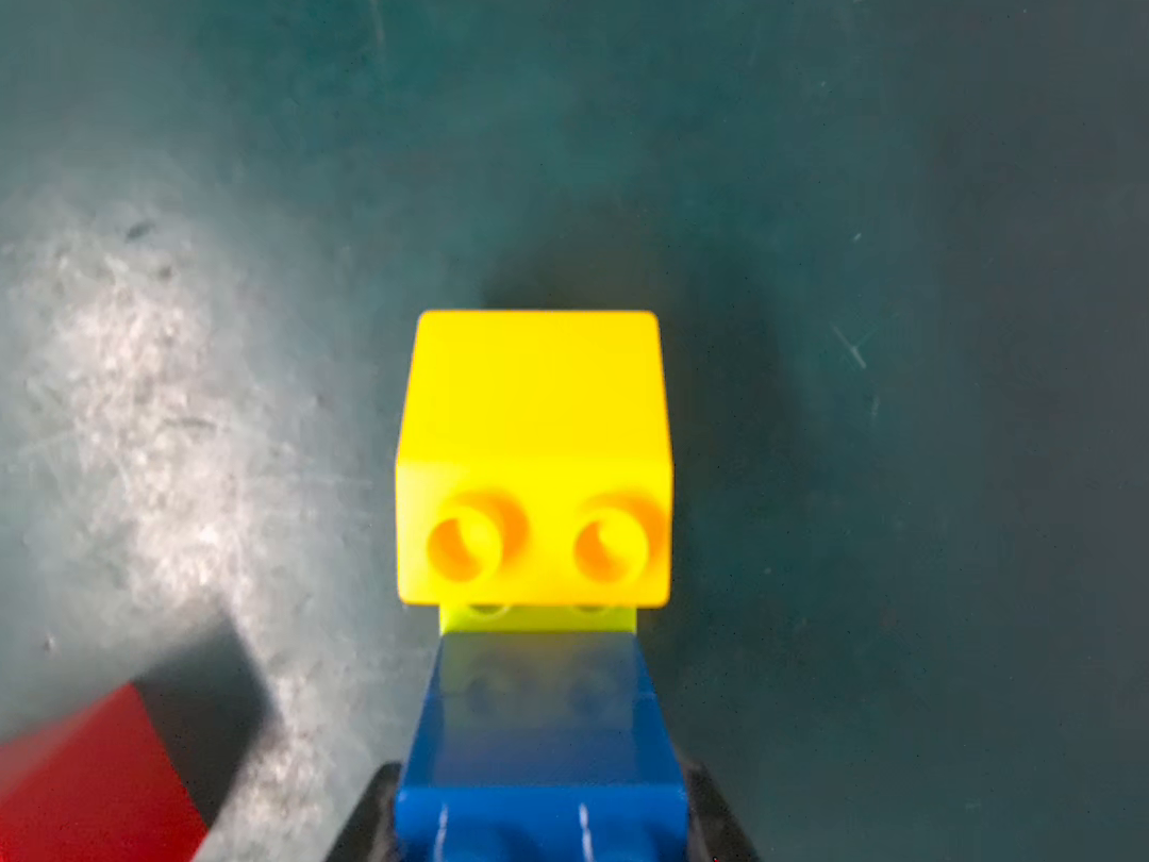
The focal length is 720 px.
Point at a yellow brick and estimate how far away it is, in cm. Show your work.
Position in the image: (536, 459)
Endpoints: (533, 312), (533, 604)
Span in the image = 604 - 312 = 292 px
Actual span ≈ 4.0 cm
Distance = focal length * actual span / span in the image = 720 * 4.0 / 292 = 9.9 cm
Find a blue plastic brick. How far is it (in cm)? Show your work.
Position in the image: (543, 796)
Endpoints: (399, 841), (685, 841)
Span in the image = 685 - 399 = 286 px
Actual span ≈ 3.1 cm
Distance = focal length * actual span / span in the image = 720 * 3.1 / 286 = 7.8 cm
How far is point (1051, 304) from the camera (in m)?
0.13
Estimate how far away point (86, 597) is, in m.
0.13
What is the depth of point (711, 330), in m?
0.13
